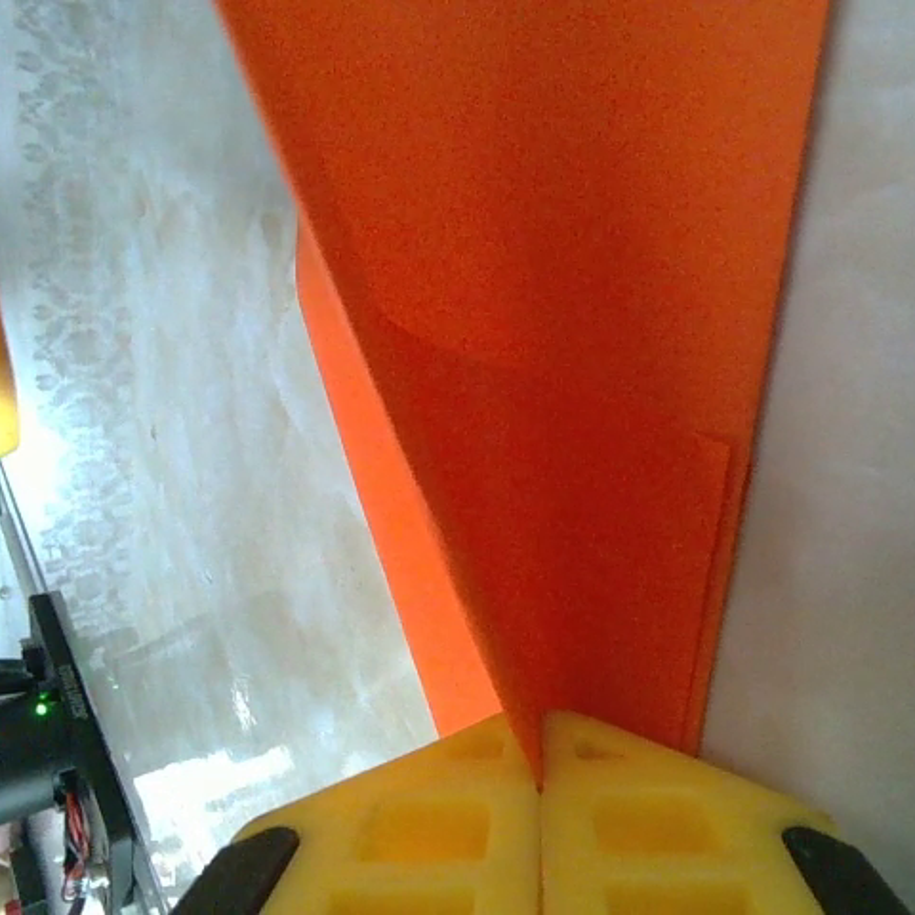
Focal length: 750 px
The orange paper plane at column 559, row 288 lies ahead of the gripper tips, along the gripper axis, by 17 millimeters.
